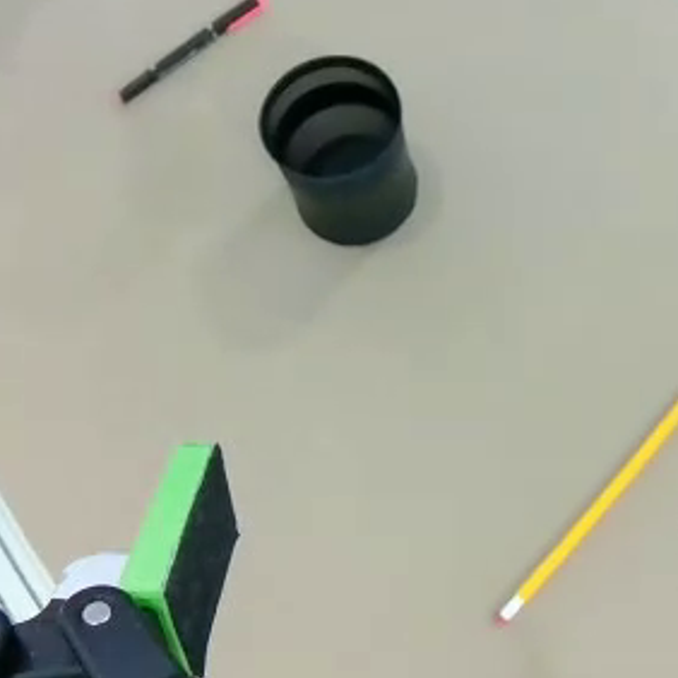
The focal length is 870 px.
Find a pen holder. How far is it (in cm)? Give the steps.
Pixel: (332, 119)
Opposite edges: (303, 63), (388, 233)
Size in pixels = √((388 − 303)² + (233 − 63)²) = 190 px
Actual size ≈ 11.9 cm
Depth = focal length × actual size ÷ size in pixels = 870 × 11.9 ÷ 190 = 54.5 cm
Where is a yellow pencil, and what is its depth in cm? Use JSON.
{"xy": [669, 424], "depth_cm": 50.0}
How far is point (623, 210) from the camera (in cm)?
56.3
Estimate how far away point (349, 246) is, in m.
0.563
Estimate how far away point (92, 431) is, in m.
0.521
